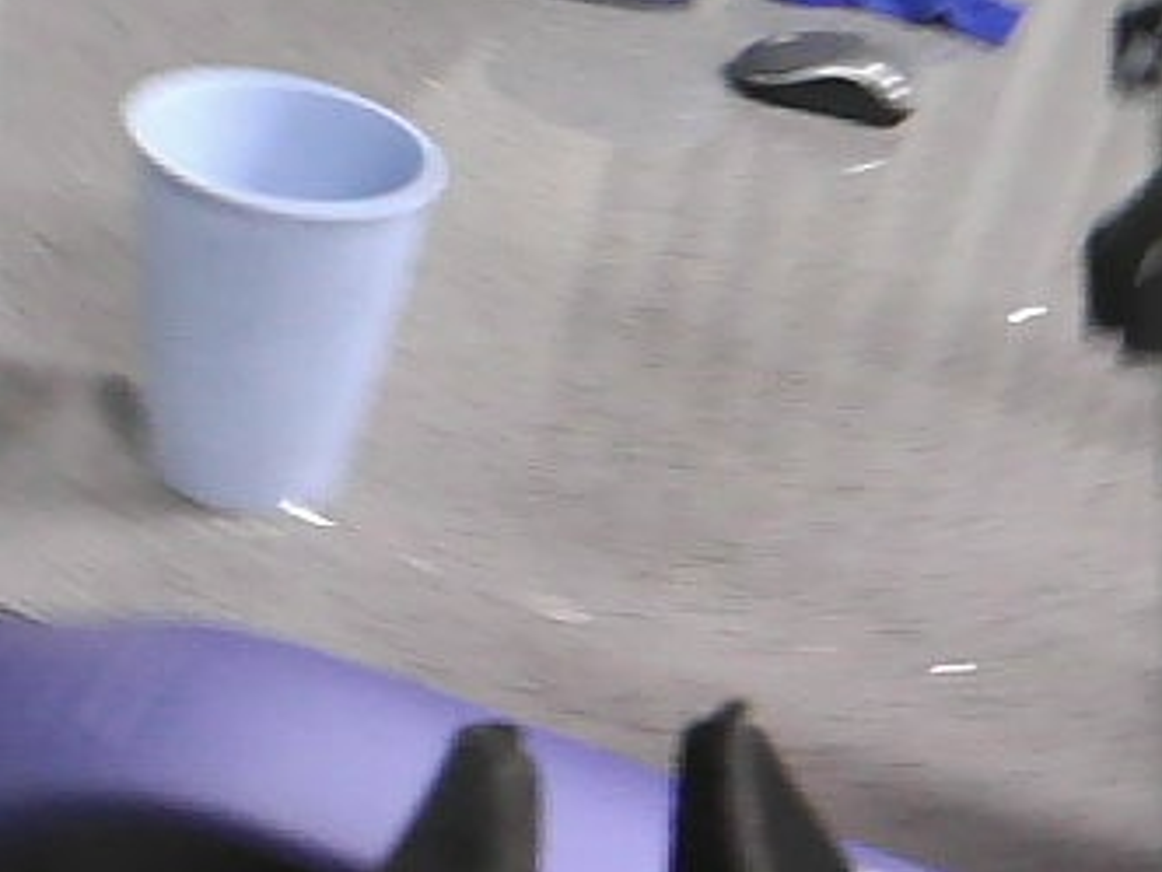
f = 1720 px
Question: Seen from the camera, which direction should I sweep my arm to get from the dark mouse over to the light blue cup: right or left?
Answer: left

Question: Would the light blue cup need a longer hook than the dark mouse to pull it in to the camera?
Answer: no

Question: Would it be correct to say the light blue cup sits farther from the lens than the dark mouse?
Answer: no

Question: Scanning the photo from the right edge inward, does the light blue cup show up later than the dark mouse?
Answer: yes

